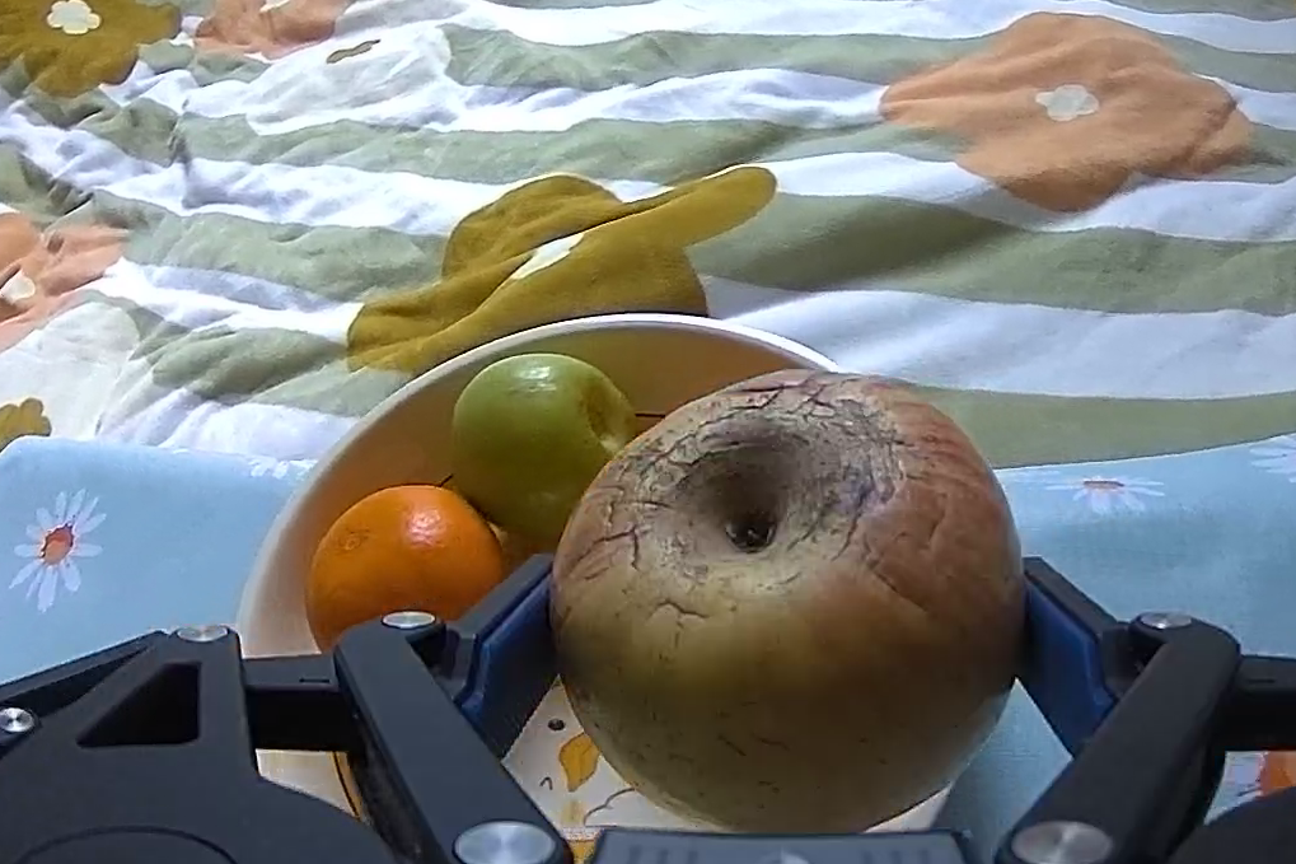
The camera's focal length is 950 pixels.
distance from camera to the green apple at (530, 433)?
0.246 metres or so.

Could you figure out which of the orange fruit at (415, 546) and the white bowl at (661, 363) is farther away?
I'd go with the white bowl.

